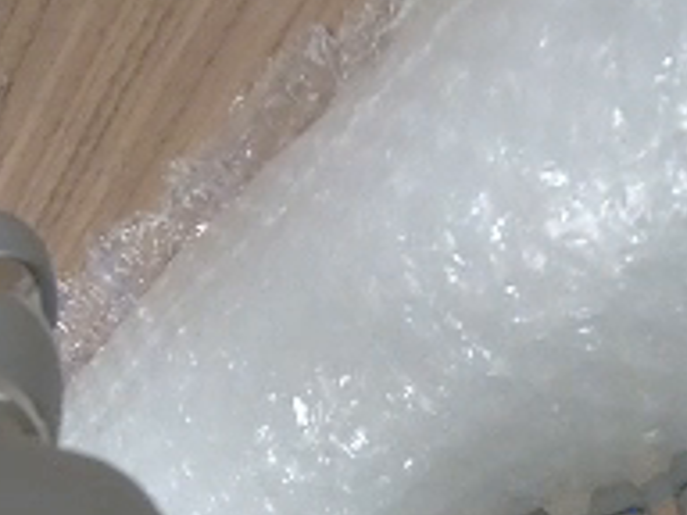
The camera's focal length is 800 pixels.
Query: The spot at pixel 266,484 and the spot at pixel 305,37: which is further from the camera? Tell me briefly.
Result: Farther: the spot at pixel 305,37
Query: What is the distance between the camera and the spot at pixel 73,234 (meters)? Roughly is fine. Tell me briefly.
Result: It's about 0.32 metres away.
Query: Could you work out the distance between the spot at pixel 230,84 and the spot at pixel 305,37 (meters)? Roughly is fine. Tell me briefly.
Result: 0.03 metres or so.
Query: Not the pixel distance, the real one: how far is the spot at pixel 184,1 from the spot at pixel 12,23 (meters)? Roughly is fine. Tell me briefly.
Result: I get 0.06 metres.
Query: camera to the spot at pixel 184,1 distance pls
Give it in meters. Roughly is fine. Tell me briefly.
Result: Close to 0.28 metres.
